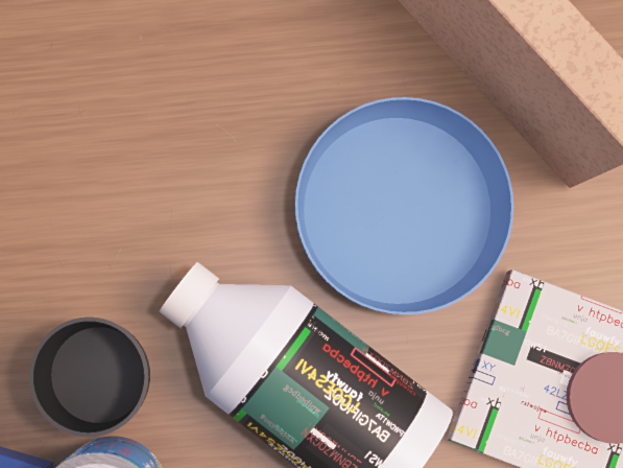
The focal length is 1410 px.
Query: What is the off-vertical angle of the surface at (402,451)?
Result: 87 degrees.
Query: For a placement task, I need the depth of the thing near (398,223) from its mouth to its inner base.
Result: 0.024 m.
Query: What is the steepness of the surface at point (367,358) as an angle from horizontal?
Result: 55 degrees.
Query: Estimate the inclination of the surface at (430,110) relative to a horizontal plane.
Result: 81 degrees.
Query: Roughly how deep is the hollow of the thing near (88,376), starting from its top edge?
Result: 0.071 m.
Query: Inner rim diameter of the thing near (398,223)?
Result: 0.103 m.
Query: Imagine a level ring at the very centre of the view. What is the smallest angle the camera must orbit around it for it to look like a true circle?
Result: 7 degrees.
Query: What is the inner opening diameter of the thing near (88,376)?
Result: 0.049 m.
